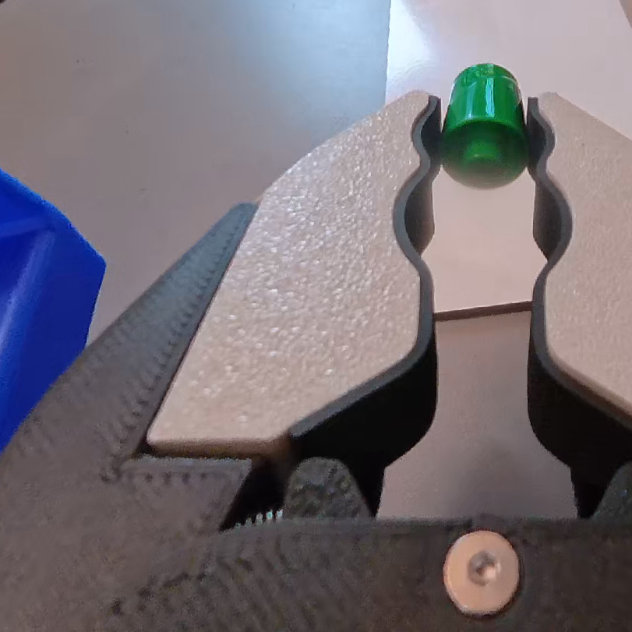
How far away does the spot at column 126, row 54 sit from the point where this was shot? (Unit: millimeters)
311 mm
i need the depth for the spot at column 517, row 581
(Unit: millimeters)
55 mm
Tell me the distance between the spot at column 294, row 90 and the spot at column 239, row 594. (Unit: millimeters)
232 mm
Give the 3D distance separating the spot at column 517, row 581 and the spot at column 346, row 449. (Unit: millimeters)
25 mm
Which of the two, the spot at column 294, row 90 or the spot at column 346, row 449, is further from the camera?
the spot at column 294, row 90
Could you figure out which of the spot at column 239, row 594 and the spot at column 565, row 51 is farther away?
the spot at column 565, row 51
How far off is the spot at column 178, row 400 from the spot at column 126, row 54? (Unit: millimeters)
280 mm
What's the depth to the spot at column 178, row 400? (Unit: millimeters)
78 mm
